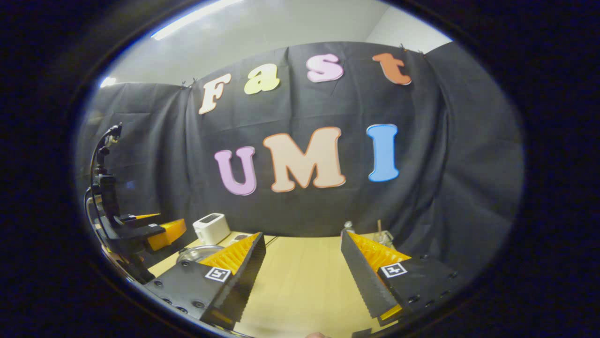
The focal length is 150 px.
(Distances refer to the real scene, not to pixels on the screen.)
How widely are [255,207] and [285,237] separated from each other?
0.895 feet

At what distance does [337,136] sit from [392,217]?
58.2 cm

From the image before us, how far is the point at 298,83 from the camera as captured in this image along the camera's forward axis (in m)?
0.637

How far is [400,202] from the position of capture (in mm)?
663

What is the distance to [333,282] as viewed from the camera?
16.17 inches

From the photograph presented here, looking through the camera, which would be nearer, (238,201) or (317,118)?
(317,118)

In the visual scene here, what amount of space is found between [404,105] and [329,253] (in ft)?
3.037

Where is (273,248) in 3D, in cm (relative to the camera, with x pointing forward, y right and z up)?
(71.4, -14.6, -46.8)

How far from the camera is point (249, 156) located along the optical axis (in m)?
0.747

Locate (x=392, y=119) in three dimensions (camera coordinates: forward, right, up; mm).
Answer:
(597, 453, 296)

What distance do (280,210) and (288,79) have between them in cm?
78.6

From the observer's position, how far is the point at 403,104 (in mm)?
566

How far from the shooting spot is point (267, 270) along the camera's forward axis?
521mm

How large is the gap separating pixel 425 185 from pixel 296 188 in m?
0.732

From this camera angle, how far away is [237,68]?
670 mm

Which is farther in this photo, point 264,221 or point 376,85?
point 264,221

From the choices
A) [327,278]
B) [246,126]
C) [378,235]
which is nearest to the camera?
[327,278]

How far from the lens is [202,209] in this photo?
2.751 ft

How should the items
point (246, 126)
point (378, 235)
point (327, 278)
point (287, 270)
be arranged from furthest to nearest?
point (246, 126)
point (378, 235)
point (287, 270)
point (327, 278)

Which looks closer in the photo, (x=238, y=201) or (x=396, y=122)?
(x=396, y=122)

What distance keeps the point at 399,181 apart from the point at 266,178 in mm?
687

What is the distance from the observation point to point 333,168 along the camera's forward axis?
695 mm

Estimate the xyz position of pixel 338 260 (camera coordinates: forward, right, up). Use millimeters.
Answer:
(555, 170, -450)
